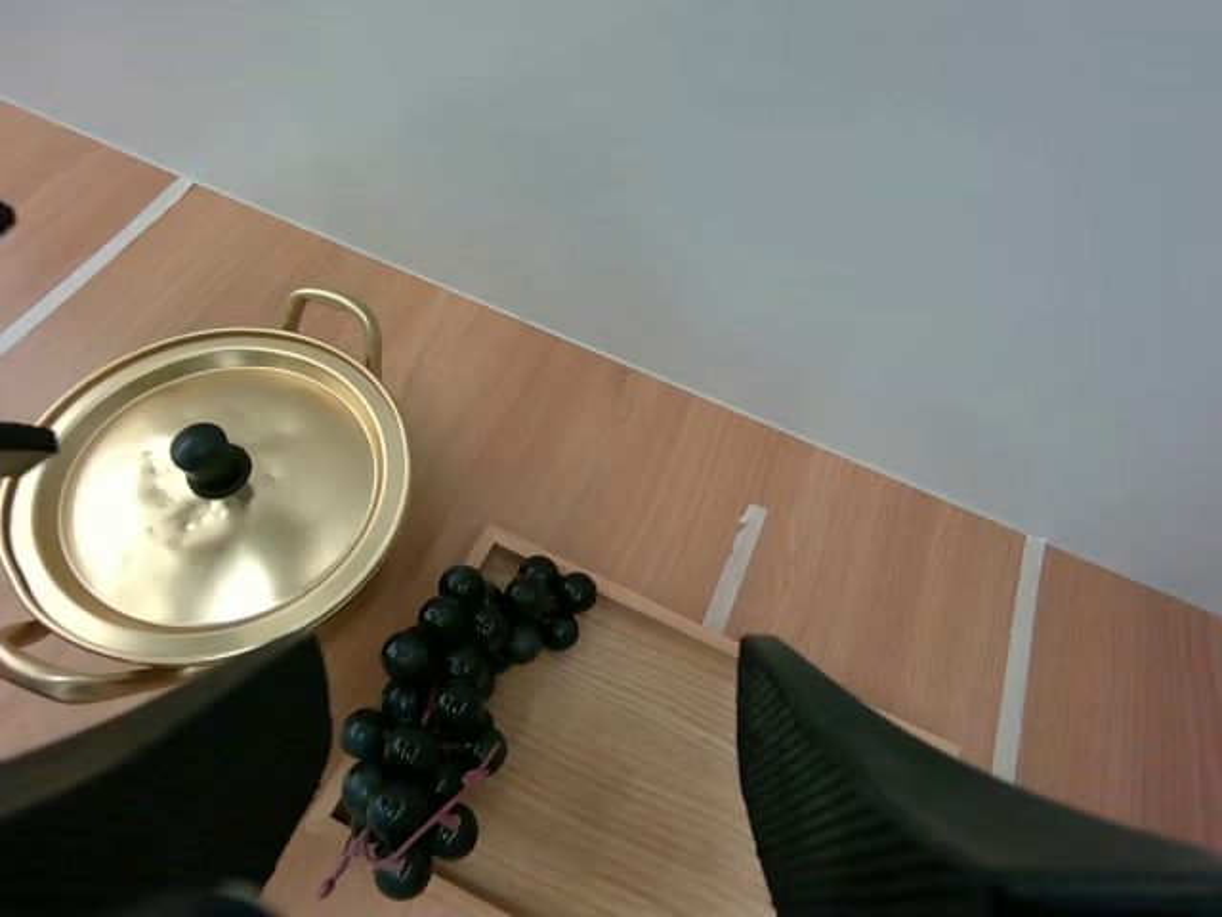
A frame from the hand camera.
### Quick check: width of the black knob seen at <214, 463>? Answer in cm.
Roughly 3.4 cm.

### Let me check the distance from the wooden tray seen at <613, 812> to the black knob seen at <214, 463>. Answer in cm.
That's roughly 23.6 cm.

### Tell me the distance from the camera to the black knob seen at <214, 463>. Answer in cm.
It's 31.2 cm away.

